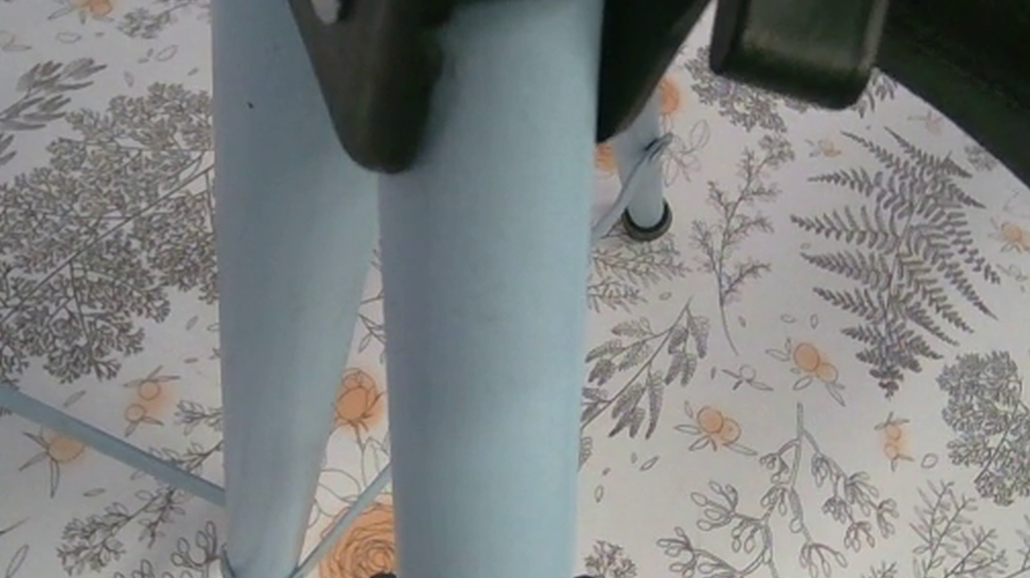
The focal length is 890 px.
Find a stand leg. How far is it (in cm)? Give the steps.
Pixel: (487, 209)
Edges: (391, 381), (579, 390)
Apparent size = sqrt((579 - 391)^2 + (390 - 381)^2) = 188 px
Physical size ≈ 1.3 cm
Depth = focal length * physical size / apparent size = 890 * 1.3 / 188 = 6.2 cm
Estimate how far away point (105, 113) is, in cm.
34.1
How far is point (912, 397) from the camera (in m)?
0.36
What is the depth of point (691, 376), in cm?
34.3
